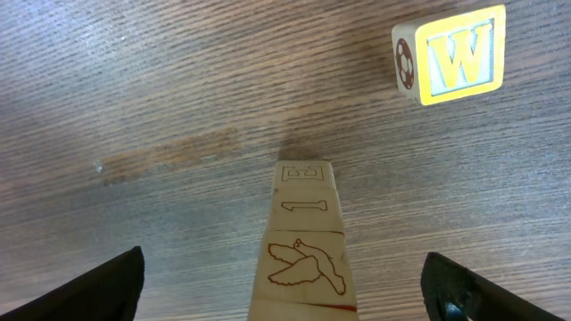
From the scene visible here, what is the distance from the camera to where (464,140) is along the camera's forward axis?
15.0 centimetres

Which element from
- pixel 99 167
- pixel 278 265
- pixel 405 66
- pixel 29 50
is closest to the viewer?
pixel 278 265

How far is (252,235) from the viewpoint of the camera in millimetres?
186

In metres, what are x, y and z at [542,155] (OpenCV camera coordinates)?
(0.137, -0.002, 0.151)

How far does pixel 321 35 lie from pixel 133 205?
150 mm

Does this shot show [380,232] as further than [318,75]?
Yes

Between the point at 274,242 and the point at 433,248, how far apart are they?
0.427 feet

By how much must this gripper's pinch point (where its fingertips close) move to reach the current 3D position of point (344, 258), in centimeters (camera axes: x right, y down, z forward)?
(2.1, -0.3, 0.0)

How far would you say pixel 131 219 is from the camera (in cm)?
18.7

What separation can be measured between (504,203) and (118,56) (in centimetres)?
22.4

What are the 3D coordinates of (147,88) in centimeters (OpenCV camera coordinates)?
(-7.0, -3.7, 14.8)

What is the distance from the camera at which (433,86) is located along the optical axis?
0.110m

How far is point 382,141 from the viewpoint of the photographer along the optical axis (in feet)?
0.502

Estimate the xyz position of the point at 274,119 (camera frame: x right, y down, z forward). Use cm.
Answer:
(-0.4, -2.1, 15.1)

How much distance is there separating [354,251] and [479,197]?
0.080 meters

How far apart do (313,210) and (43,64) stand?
15.5 cm

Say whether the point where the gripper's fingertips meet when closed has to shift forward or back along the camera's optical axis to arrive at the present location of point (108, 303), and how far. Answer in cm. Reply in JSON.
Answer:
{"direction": "back", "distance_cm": 1.7}

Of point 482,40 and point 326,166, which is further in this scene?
point 326,166

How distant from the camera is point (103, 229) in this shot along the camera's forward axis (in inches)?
7.55

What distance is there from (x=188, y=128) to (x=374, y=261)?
0.143 metres

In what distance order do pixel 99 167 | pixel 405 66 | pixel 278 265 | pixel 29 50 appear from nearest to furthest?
pixel 278 265 < pixel 405 66 < pixel 29 50 < pixel 99 167

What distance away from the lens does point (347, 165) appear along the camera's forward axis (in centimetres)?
16.0

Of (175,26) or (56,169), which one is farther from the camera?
(56,169)

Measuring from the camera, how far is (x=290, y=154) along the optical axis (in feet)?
0.523

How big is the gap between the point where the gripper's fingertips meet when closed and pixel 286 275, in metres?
0.007

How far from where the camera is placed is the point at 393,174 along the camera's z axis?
16.1 cm

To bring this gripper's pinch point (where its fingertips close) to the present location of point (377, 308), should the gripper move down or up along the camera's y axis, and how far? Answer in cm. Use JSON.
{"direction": "down", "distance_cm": 7.3}
